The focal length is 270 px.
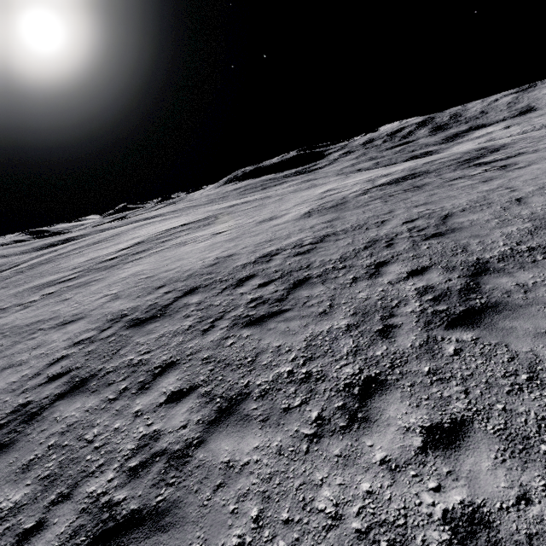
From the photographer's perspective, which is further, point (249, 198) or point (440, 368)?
point (249, 198)

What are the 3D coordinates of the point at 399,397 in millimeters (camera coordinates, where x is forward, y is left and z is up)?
(3711, -1722, -1699)

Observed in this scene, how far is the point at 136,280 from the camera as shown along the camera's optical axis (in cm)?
1303

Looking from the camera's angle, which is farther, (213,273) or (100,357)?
(213,273)

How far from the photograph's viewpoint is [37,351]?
8.57 m

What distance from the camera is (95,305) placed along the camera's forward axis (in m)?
11.2

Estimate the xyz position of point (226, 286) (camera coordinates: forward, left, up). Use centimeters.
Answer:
(905, 154, -44)

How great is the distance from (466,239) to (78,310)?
14.0 meters

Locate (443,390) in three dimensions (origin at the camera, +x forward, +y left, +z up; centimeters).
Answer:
(363, -226, -156)

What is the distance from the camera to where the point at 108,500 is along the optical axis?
140 inches

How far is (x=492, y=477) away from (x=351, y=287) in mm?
4375

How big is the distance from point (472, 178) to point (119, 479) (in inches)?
680

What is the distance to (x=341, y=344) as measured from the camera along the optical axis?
4980mm

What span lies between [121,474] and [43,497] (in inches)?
45.6

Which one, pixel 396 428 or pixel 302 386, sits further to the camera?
pixel 302 386

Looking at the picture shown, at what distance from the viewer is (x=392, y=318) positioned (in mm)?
5223

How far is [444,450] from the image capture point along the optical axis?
9.84ft

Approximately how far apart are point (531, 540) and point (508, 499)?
11.3 inches

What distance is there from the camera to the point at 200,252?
14.7 meters

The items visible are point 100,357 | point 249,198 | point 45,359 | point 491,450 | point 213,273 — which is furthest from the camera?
point 249,198

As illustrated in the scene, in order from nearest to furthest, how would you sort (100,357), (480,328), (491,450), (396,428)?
(491,450) → (396,428) → (480,328) → (100,357)

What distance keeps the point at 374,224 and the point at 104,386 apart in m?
9.98

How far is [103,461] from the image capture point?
4137 millimetres
